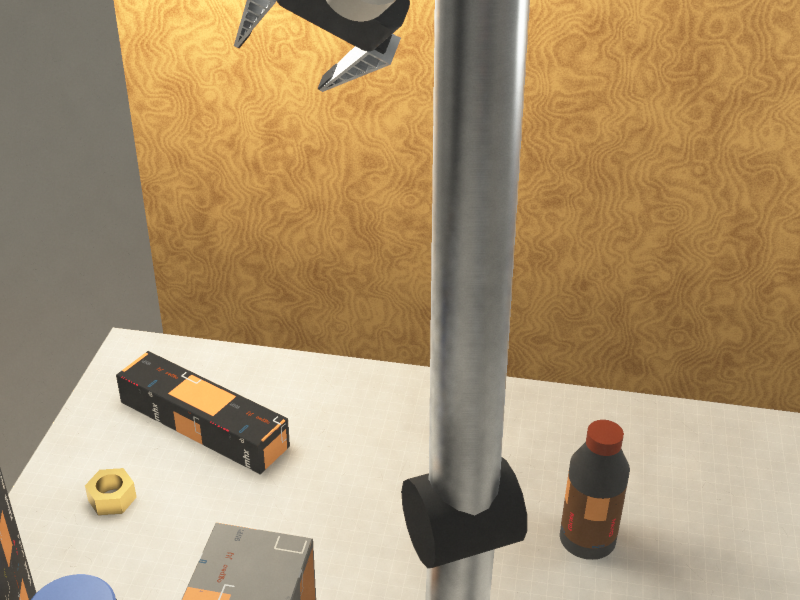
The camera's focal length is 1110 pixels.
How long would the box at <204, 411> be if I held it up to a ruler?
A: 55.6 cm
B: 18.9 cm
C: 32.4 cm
B
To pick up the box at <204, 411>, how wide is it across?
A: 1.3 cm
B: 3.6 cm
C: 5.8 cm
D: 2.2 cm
C
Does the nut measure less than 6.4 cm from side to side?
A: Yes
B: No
A
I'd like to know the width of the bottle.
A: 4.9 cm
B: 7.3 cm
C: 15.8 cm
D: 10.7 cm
A
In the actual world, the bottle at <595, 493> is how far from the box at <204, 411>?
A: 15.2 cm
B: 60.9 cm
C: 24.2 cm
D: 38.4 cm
D
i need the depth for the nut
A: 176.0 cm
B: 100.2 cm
B
